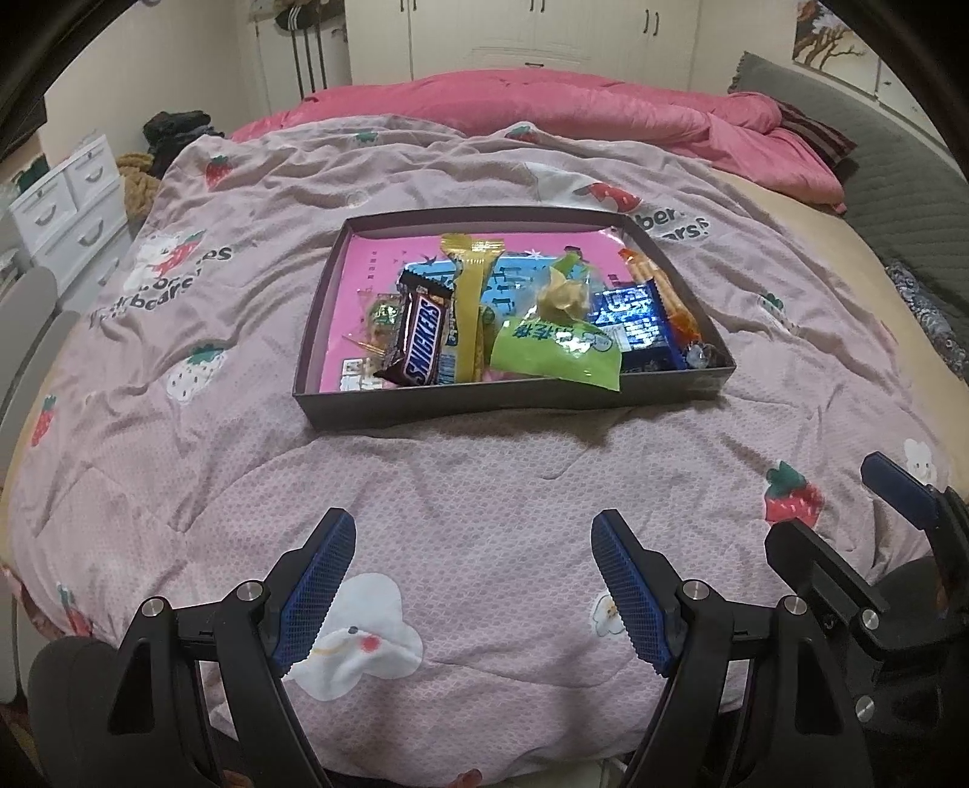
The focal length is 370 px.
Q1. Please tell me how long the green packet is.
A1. Approximately 7.6 centimeters.

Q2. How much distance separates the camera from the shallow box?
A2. Approximately 21.3 centimeters.

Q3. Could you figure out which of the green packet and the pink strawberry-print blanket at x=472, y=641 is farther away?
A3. The green packet.

